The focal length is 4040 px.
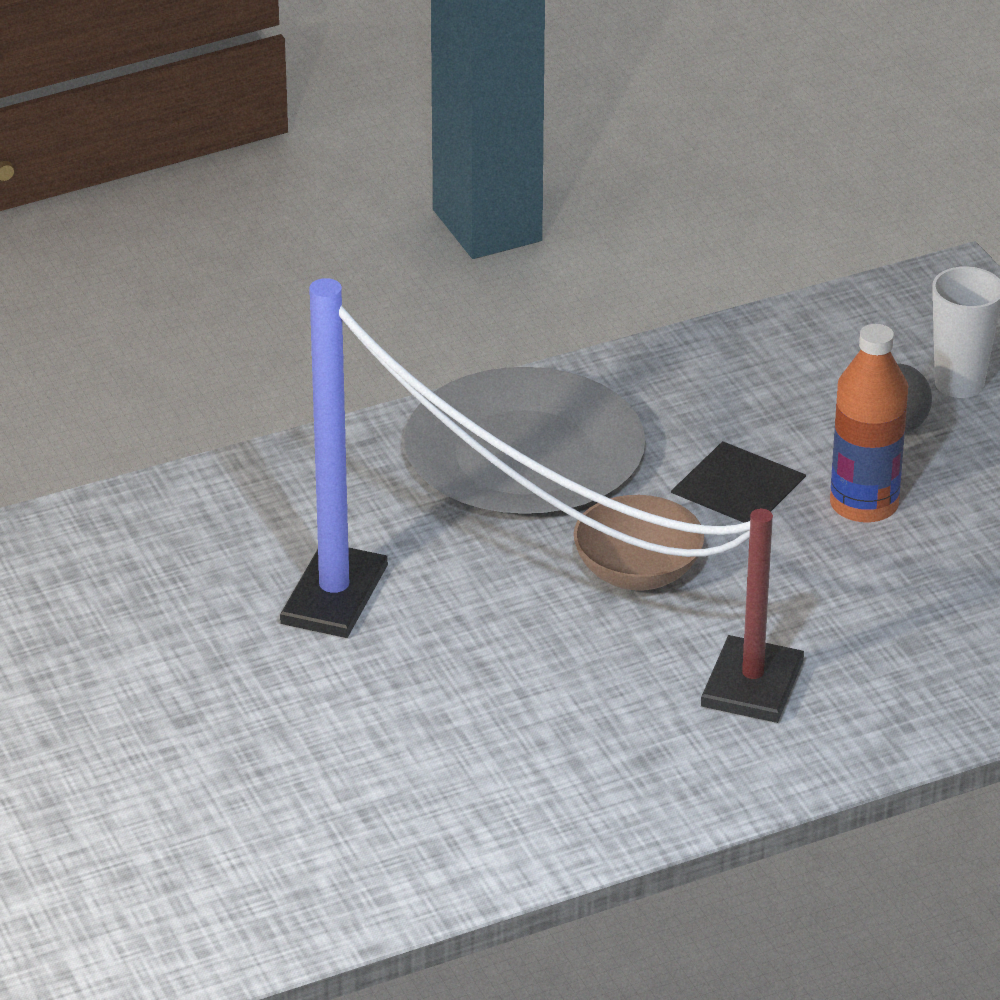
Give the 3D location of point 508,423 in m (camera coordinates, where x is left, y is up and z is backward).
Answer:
(-0.008, 0.072, -3.804)

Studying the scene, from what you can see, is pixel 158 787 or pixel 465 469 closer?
pixel 158 787

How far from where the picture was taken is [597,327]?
17.485 ft

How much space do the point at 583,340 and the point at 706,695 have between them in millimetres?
1863

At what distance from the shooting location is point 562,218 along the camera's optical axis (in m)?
5.529

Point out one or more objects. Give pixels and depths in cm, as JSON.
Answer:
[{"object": "bottle", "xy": [869, 431], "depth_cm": 363.0}, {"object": "cup", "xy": [964, 328], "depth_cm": 378.4}]

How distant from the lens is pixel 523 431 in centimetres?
379.5

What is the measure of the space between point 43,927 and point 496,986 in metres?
1.169

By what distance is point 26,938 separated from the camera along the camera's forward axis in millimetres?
3269

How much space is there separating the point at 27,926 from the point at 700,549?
0.654m

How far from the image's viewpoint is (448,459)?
12.322 ft

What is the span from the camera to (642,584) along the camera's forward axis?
3581 mm

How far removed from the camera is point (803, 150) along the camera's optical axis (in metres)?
5.662

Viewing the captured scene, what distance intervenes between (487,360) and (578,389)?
1449mm

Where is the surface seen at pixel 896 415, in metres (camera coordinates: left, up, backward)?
(-0.356, 0.076, -3.628)

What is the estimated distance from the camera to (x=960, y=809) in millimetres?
4598

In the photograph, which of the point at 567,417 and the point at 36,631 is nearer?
the point at 36,631

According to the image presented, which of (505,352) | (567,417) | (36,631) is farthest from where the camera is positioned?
(505,352)
